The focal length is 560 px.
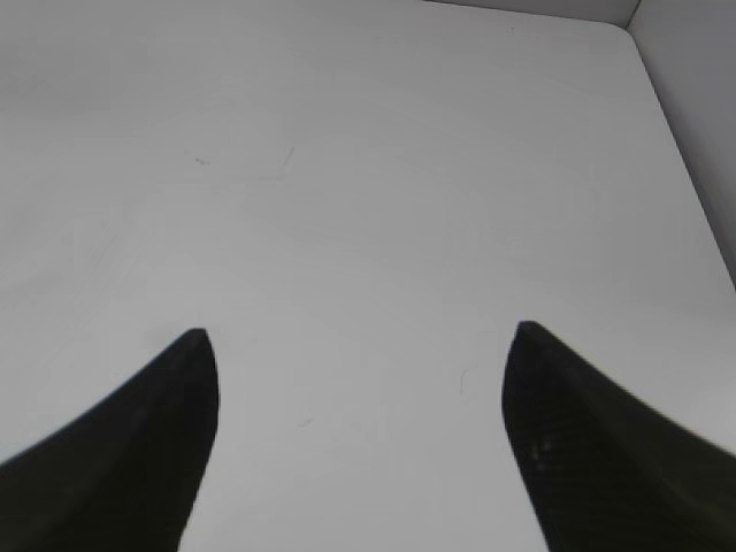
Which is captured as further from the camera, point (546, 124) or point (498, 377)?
point (546, 124)

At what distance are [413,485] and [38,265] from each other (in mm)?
277

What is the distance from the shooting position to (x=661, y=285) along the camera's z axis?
41.0 centimetres

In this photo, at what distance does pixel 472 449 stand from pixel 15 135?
0.408 metres

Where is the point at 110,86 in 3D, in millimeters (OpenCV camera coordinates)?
(-221, -144, 485)

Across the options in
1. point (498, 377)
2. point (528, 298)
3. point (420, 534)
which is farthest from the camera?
point (528, 298)

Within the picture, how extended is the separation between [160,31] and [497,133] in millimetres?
330

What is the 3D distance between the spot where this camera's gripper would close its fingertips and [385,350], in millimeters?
241

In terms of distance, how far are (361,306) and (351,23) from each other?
33.5 cm

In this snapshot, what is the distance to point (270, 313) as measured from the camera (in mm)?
367

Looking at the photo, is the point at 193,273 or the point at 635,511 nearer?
the point at 635,511

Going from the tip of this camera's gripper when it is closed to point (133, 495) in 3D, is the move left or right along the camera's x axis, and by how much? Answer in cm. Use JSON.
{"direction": "left", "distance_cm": 3.2}

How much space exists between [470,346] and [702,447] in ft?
0.963

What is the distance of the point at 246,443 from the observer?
0.316 m

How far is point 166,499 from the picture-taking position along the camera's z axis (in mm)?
93

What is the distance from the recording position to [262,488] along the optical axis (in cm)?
30.3

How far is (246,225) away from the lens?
40.9 cm

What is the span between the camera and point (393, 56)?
0.548 m

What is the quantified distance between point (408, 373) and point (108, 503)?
28.8 cm

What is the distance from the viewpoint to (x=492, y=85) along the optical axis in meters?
0.535

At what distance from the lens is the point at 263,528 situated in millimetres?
292

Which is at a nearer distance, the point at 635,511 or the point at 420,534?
the point at 635,511

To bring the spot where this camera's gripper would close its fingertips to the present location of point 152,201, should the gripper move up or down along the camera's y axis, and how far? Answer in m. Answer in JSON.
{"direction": "up", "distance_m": 0.064}

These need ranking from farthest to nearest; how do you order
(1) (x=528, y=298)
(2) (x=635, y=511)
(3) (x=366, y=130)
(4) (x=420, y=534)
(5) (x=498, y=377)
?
1. (3) (x=366, y=130)
2. (1) (x=528, y=298)
3. (5) (x=498, y=377)
4. (4) (x=420, y=534)
5. (2) (x=635, y=511)

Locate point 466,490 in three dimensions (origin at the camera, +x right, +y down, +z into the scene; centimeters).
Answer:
(5.3, 12.9, 31.2)

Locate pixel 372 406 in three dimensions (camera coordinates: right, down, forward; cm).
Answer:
(0.1, 9.0, 33.6)

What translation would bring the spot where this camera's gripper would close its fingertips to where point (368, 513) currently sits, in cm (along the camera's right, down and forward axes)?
(0.0, 11.1, 17.9)
